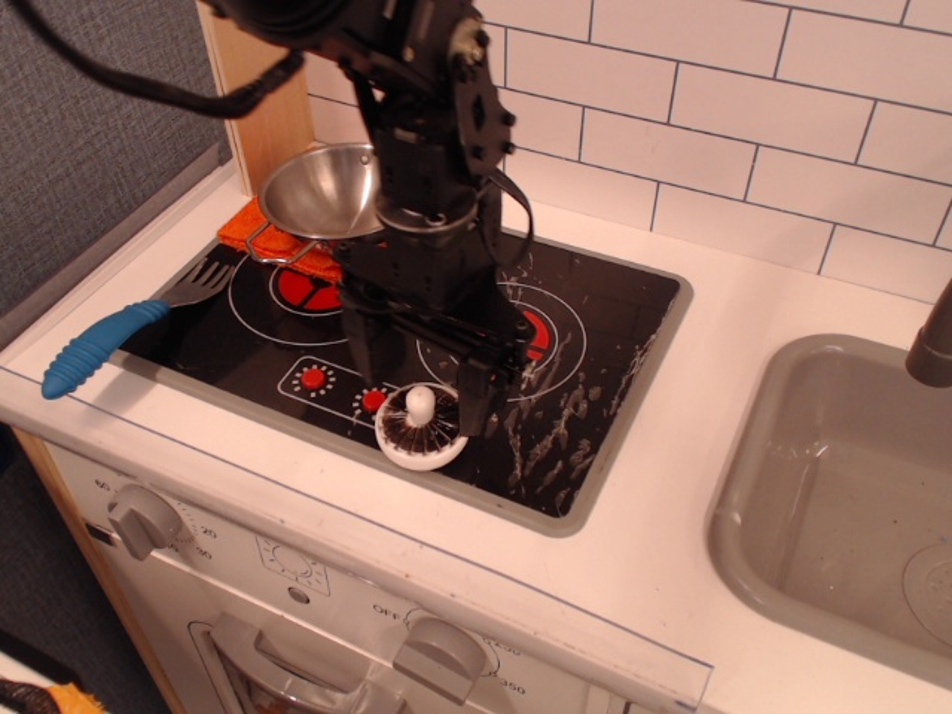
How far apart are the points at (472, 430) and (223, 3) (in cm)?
21.8
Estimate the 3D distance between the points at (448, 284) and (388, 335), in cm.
6.7
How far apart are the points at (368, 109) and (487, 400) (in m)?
0.128
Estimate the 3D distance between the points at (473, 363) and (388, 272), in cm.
5.1
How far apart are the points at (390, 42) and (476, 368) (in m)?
0.142
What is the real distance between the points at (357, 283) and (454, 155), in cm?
9.2
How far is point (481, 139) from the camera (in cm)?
32.7
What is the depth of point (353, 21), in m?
0.252
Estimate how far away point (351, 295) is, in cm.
39.9
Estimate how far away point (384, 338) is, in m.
0.419
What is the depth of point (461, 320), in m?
0.365
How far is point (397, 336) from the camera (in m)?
0.429
